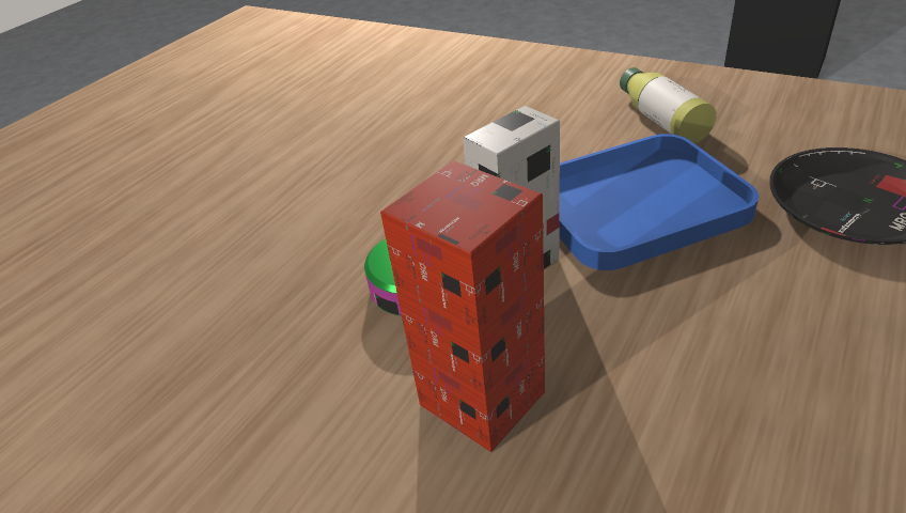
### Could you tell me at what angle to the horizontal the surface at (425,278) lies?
90°

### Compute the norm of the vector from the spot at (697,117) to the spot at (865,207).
18.6 cm

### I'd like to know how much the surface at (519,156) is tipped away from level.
90°

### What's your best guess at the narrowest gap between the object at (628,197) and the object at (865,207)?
1.4 cm

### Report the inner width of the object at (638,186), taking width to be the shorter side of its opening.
14.2 cm

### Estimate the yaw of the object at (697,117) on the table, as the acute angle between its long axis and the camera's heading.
17°

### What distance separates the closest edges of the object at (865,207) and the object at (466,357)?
28.8 cm

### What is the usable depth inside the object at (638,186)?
1.6 cm

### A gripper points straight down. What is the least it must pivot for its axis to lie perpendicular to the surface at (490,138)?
0°

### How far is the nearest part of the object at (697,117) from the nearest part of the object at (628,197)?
0.6 cm

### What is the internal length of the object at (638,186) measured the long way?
17.6 cm

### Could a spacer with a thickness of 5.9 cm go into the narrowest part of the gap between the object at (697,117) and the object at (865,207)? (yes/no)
Yes

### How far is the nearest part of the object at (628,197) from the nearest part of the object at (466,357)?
13.8 cm

